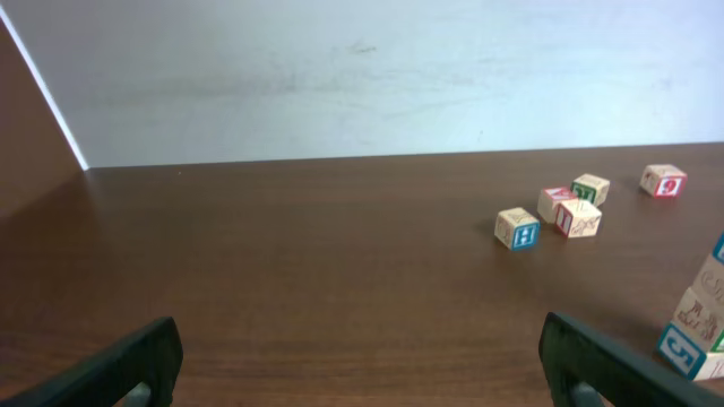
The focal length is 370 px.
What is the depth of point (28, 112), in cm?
57.2
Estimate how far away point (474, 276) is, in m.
0.356
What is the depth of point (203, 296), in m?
0.358
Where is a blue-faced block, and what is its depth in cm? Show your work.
Pixel: (519, 232)
Endpoints: (517, 207), (517, 249)
Size in pixels = 249 − 207 = 42 px
Actual size ≈ 4.5 cm
Distance = focal length × actual size / size in pixels = 370 × 4.5 / 42 = 39.6 cm
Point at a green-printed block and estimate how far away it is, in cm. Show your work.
Pixel: (588, 191)
Endpoints: (575, 179), (606, 195)
Size in pixels = √((606 − 575)² + (195 − 179)²) = 35 px
Actual size ≈ 4.0 cm
Distance = focal length × actual size / size in pixels = 370 × 4.0 / 35 = 42.3 cm
